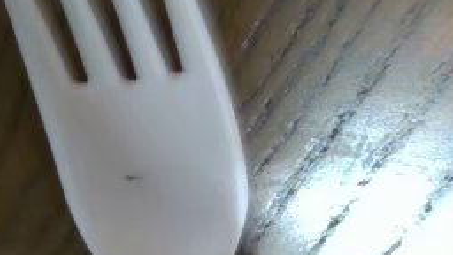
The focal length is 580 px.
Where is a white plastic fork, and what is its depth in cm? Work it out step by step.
Location: (144, 131)
Edge pixels: (65, 197), (241, 142)
Size in the image = sqrt((241 - 65)^2 + (197 - 142)^2) = 184 px
Physical size ≈ 2.6 cm
Distance from the camera = focal length * physical size / size in the image = 580 * 2.6 / 184 = 8.2 cm
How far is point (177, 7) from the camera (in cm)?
7.2
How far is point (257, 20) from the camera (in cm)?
7.3
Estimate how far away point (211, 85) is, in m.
0.076
